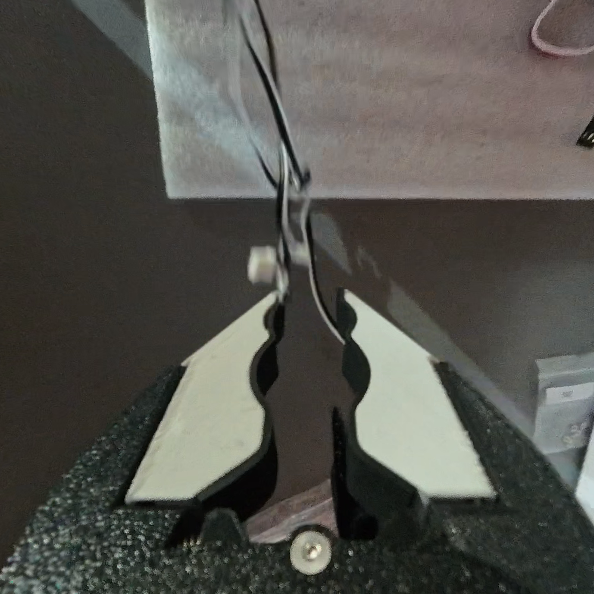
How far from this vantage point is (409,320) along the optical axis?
17.2 cm

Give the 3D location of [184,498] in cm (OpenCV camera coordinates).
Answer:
(-2.0, 3.7, 6.0)

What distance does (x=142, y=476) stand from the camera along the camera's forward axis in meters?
0.065

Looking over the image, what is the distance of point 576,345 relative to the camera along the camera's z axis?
187 millimetres

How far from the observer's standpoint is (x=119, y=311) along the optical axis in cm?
15.4

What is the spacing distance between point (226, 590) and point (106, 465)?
3.7 cm

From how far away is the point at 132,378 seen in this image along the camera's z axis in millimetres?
157

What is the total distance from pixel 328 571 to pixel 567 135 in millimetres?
214

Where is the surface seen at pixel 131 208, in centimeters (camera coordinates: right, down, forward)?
(-6.8, -3.5, 15.2)

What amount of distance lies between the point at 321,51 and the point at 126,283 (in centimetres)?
12.6

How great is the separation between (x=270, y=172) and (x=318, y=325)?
0.232 feet

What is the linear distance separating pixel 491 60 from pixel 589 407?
0.193 meters

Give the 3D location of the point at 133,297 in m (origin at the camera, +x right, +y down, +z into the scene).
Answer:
(-0.070, 0.002, 0.154)

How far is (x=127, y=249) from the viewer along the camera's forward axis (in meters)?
0.153

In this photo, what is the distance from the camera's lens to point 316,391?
169 mm

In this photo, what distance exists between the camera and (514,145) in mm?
168

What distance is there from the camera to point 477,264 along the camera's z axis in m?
0.174
